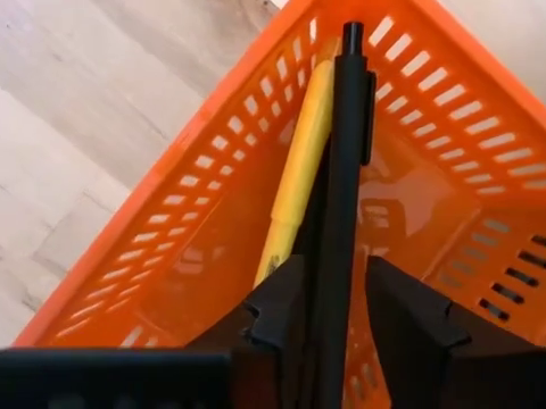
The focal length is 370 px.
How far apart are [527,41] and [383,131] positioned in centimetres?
6.7

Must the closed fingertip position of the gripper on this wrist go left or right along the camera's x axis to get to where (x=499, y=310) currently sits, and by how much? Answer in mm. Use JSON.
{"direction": "right", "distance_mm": 52}

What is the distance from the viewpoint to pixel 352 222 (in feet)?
0.298

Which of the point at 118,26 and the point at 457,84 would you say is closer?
the point at 457,84

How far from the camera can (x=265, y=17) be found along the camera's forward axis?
136 mm

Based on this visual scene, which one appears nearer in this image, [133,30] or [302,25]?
[302,25]

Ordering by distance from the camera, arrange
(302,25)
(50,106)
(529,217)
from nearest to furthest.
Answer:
(302,25), (529,217), (50,106)

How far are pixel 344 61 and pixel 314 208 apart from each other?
3.8cm

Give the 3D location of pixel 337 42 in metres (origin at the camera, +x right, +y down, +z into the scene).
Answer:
(0.017, -0.044, 0.099)

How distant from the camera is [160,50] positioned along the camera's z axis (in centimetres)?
13.8

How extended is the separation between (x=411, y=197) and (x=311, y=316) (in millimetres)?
71

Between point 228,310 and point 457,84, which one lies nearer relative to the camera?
point 457,84

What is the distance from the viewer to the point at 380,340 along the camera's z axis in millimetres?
90

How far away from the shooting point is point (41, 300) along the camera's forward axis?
14.7 cm

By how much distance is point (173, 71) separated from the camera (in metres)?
0.139

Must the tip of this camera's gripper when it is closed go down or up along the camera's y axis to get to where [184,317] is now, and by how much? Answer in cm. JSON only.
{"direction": "down", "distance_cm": 2.4}

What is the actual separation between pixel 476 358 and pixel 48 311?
0.091 meters

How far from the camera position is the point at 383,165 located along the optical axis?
13.9 cm

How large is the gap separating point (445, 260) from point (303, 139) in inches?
3.27

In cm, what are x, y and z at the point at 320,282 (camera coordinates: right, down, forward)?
(1.2, 1.9, 9.2)

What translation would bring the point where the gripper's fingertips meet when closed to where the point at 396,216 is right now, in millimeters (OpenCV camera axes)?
(28, -15, 33)

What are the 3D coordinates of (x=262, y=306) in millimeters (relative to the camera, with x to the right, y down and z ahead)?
(-2, 20, 74)

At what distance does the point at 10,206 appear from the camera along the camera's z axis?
0.474 feet

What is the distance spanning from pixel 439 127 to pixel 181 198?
87mm

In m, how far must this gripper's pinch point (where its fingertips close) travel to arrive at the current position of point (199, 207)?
0.052

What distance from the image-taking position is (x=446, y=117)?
0.112m

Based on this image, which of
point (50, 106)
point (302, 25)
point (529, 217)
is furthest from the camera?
point (50, 106)
